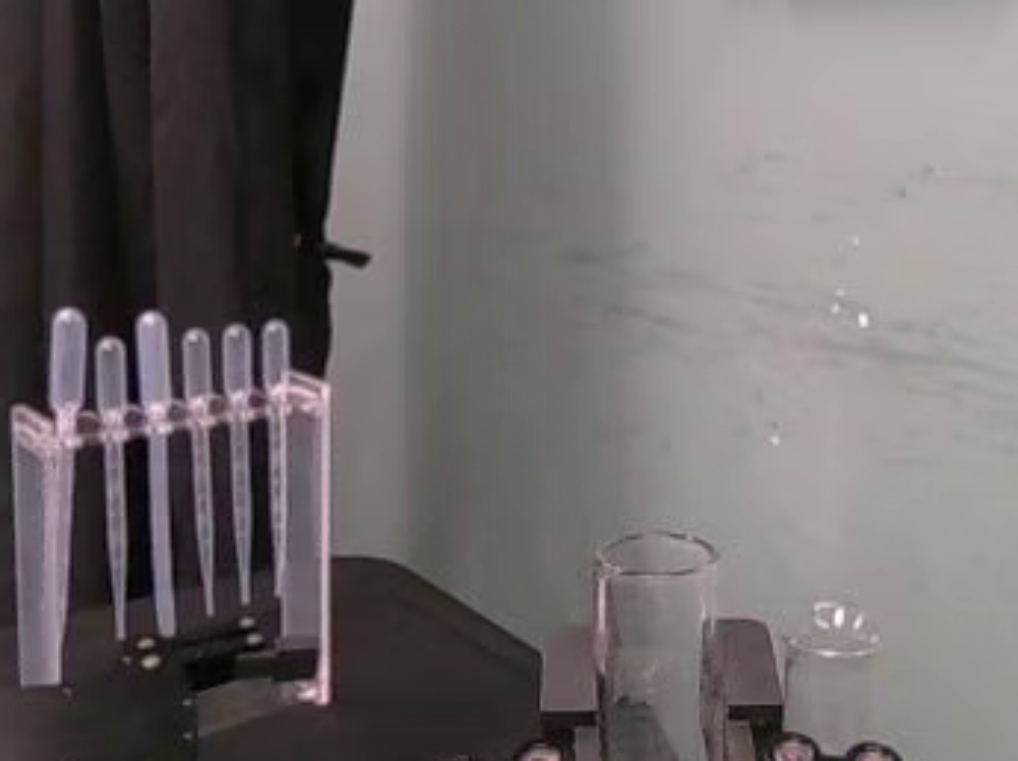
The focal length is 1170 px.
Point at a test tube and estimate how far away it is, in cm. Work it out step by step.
Location: (659, 588)
Edges: (601, 715), (725, 712)
Span in the image = sqrt((725 - 601)**2 + (715 - 712)**2) = 124 px
Real span ~ 1.7 cm
Distance = focal length * real span / span in the image = 1170 * 1.7 / 124 = 16.0 cm
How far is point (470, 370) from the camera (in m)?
1.333
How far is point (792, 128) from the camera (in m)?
0.924
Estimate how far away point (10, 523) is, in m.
1.173
